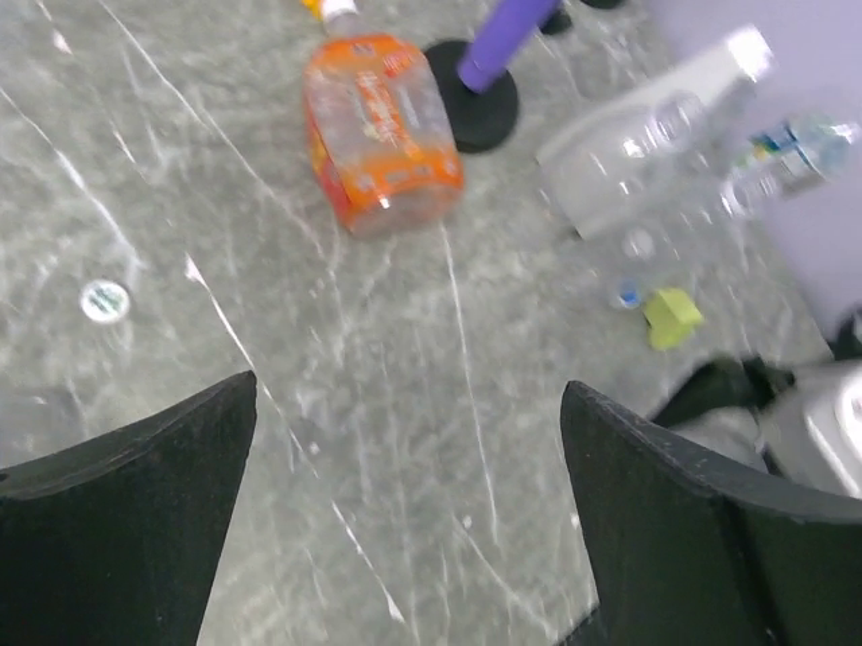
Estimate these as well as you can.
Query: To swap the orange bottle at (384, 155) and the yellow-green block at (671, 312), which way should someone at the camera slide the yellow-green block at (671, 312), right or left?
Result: left
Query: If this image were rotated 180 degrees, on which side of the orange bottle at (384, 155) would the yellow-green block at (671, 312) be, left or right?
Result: left
